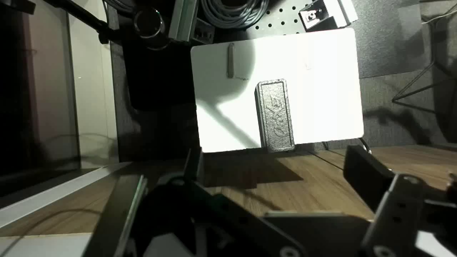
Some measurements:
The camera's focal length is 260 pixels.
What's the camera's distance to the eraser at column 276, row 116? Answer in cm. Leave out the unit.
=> 46.4
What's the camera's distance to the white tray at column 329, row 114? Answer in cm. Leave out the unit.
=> 47.3
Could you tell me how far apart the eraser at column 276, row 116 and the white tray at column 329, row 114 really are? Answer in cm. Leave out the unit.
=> 9.7
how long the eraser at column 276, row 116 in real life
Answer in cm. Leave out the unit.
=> 12.8
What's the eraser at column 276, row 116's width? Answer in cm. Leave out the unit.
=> 5.8
